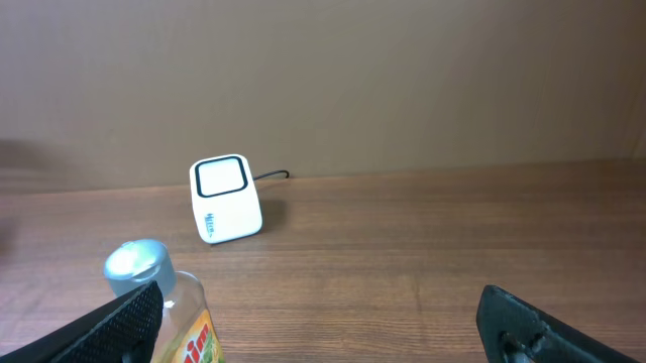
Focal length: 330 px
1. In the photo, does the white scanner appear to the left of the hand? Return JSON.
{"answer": true}
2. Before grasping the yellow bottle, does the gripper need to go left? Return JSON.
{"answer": true}
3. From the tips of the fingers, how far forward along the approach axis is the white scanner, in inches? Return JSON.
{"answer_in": 12.5}
